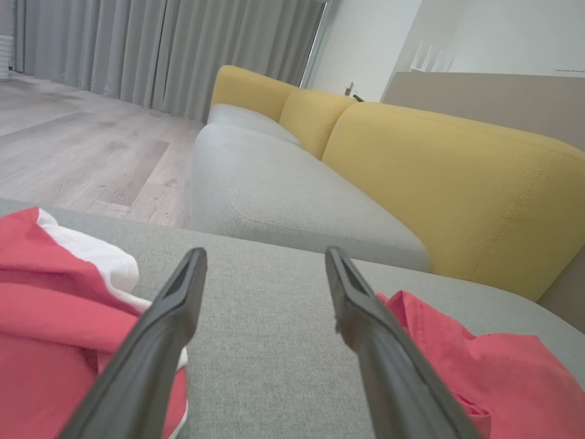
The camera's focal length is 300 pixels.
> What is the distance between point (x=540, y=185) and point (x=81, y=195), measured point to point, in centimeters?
137.6
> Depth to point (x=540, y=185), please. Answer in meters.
0.679
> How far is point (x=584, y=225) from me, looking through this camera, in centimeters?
73.9
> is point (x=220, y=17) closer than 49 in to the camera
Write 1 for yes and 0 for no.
0
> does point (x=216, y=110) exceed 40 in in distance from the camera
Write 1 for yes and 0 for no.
1
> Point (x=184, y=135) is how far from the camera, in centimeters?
251.1
